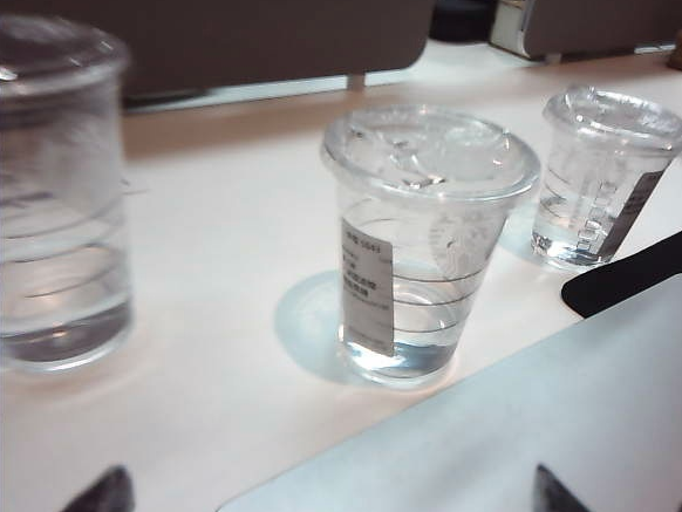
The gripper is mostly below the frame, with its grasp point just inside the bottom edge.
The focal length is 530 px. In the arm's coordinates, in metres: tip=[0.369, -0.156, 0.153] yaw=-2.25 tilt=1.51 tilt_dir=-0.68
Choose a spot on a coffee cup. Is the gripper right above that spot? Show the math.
Coffee cup: pixel (425, 244)
Spot straight below the gripper: below the image
Offset right in the image ≈ 0.028 m
Offset up in the image ≈ 0.129 m
Image right, in the arm's axes = (cos(yaw), sin(yaw)) = (cos(-2.25), sin(-2.25)) = (-0.628, -0.778)
Image up, in the arm's axes = (-sin(yaw), cos(yaw)) = (0.778, -0.628)
Move = offset right · image right + offset up · image up = 0.028 · (-0.628, -0.778) + 0.129 · (0.778, -0.628) = (0.083, -0.103) m
New position = tip + move = (0.369, -0.156) + (0.083, -0.103) = (0.452, -0.259) m
Length of the move = √(0.083² + (-0.103)²) = 0.132 m
Lined up (within 0.02 m)? 0.132 ≥ 0.02, so no
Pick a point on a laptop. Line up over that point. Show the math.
Laptop: pixel (559, 437)
Spot straight below the gripper: below the image
Offset right in the image ≈ 0.094 m
Offset up in the image ≈ 0.103 m
Image right, in the arm's axes = (cos(yaw), sin(yaw)) = (cos(-2.25), sin(-2.25)) = (-0.628, -0.778)
Image up, in the arm's axes = (-sin(yaw), cos(yaw)) = (0.778, -0.628)
Move = offset right · image right + offset up · image up = 0.094 · (-0.628, -0.778) + 0.103 · (0.778, -0.628) = (0.021, -0.138) m
New position = tip + move = (0.369, -0.156) + (0.021, -0.138) = (0.390, -0.294) m
Length of the move = √(0.021² + (-0.138)²) = 0.140 m
Lined up before the move (within 0.02 m)? 0.140 ≥ 0.02, so no
